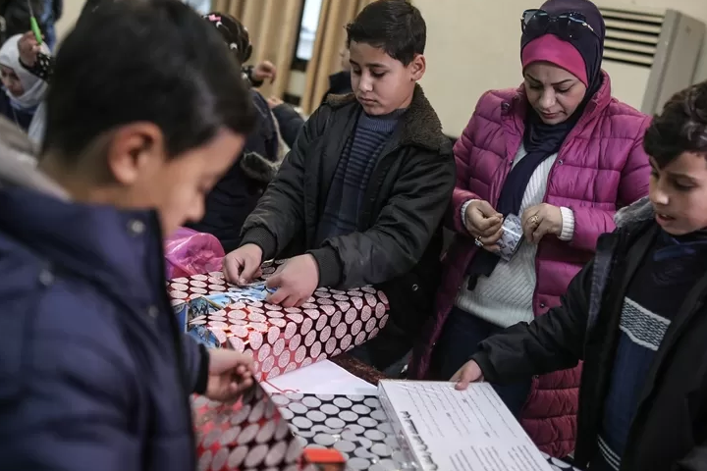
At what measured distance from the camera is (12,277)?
0.56 meters

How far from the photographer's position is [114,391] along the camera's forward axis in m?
0.56

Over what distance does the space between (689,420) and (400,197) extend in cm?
71

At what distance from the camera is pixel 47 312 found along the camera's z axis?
0.55 m

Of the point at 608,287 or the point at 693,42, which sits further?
the point at 693,42

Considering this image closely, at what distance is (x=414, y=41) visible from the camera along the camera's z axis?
161 cm

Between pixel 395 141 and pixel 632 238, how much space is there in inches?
21.2

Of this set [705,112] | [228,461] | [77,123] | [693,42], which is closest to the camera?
[77,123]

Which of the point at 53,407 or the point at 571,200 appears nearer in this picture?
the point at 53,407

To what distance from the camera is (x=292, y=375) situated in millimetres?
1245

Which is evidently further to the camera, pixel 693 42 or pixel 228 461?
pixel 693 42

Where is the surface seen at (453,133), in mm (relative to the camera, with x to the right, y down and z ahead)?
(595, -606, 4472)

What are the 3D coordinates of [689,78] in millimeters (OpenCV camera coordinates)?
(1620, -759, 3596)

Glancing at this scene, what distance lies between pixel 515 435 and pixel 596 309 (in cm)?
35

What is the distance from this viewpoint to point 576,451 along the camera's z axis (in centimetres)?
137

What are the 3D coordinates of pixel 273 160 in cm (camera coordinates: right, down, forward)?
(-26, -24, 243)

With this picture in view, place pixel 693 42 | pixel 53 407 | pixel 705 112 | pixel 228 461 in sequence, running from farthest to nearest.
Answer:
1. pixel 693 42
2. pixel 705 112
3. pixel 228 461
4. pixel 53 407

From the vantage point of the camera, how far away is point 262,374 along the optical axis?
1.20 m

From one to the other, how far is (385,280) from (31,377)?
1069 mm

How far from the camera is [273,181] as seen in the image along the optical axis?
5.74 feet

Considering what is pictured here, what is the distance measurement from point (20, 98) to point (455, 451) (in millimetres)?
2351

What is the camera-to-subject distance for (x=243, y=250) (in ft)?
4.84

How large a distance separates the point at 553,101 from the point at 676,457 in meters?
0.80
